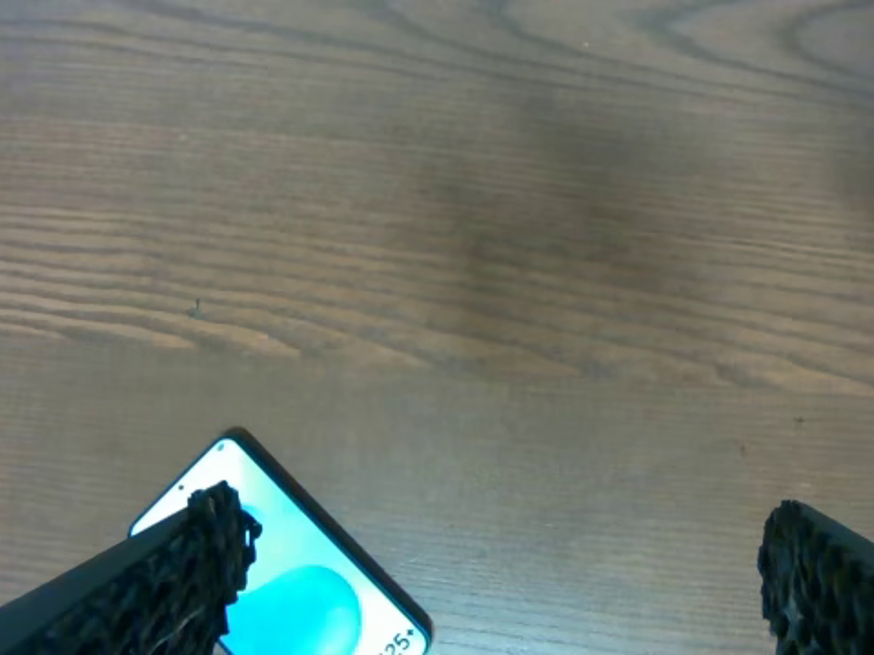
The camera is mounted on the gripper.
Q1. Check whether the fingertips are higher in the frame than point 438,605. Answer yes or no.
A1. Yes.

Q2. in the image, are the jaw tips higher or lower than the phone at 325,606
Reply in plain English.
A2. The jaw tips are higher in the image.

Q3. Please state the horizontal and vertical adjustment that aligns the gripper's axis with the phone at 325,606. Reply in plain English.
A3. Jog 9.1 cm left and 18.7 cm down.

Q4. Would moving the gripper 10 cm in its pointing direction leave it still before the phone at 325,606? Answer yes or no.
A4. yes

